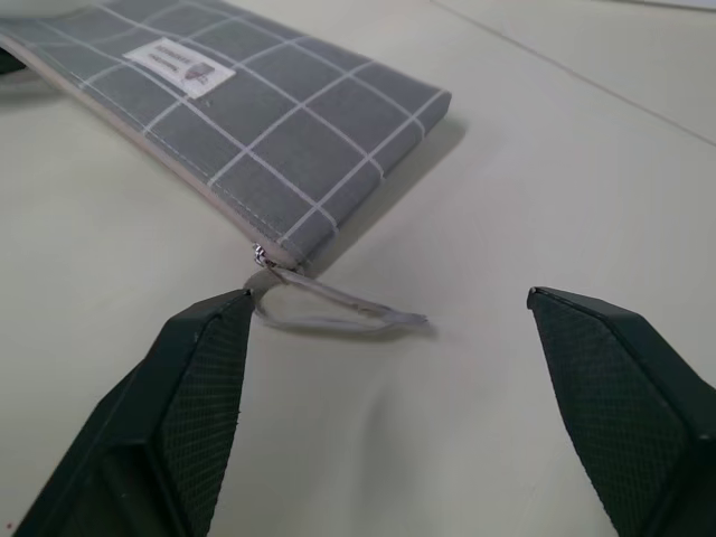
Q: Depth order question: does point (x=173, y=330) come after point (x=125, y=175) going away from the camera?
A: Nope
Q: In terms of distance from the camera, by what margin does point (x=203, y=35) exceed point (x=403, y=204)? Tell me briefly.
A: Roughly 1.4 in.
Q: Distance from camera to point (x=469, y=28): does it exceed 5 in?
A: Yep
